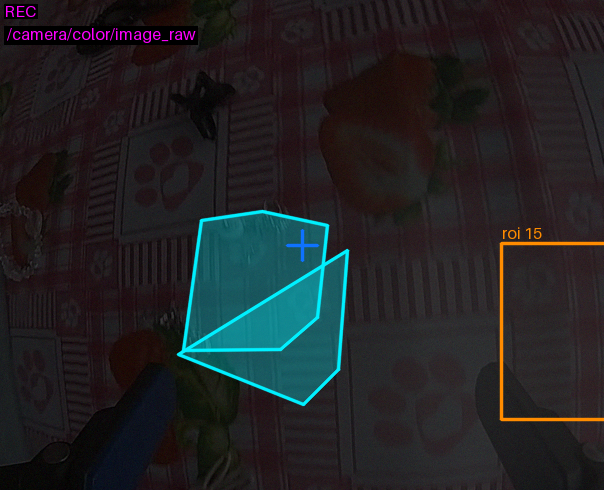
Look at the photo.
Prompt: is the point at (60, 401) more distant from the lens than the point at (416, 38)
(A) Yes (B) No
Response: A

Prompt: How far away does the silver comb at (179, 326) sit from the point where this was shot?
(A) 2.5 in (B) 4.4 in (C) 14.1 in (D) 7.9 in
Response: D

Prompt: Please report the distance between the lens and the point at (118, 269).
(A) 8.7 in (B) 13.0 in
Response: A

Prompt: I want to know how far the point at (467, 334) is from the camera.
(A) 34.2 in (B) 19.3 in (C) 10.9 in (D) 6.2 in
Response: D

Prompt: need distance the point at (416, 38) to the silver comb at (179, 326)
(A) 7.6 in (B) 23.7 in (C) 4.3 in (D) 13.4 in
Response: A

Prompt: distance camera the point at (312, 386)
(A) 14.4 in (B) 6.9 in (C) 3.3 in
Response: B

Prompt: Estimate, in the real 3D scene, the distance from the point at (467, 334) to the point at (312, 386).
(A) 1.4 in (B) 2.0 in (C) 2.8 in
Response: C

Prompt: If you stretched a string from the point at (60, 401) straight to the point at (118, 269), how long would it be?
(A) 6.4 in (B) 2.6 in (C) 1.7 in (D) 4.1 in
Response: D

